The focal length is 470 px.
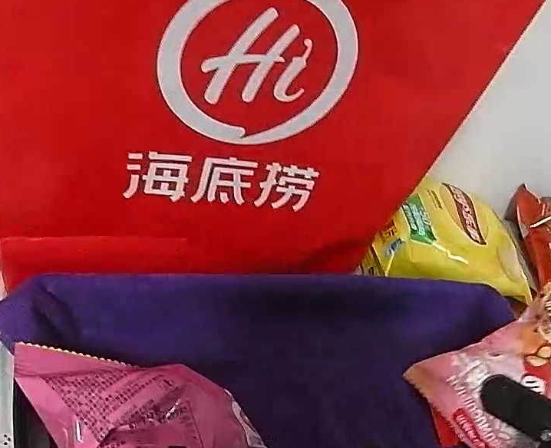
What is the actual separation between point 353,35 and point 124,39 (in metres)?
0.09

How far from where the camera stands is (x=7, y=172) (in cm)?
18.6

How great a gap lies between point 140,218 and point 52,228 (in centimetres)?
4.5

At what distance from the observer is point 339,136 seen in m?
0.23

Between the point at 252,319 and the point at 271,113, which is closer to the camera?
the point at 271,113

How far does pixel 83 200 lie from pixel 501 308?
0.30 m

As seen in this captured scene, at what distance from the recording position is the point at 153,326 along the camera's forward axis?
0.786ft

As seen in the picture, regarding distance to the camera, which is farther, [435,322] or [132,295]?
[435,322]

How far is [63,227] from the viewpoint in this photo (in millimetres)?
218

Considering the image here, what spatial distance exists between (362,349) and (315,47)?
0.18 metres

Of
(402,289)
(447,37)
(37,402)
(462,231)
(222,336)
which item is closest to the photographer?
(37,402)

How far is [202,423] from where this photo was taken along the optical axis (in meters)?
0.15

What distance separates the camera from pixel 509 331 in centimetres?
20.5

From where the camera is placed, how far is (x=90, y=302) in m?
0.22

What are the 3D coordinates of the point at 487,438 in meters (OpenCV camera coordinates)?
(0.095, 0.090, 0.177)

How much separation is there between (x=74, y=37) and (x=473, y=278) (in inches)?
12.66

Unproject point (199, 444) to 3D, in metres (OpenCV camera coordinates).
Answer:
(-0.027, 0.075, 0.149)

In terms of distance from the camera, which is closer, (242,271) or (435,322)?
(242,271)

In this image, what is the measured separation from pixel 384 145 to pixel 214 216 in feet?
0.31

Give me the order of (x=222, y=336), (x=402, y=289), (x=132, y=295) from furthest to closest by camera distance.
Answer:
(x=402, y=289)
(x=222, y=336)
(x=132, y=295)

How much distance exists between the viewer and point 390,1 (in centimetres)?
17.7

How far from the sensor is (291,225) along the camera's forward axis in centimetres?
25.8

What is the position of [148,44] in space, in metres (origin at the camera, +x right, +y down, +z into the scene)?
(-0.047, -0.071, 0.168)
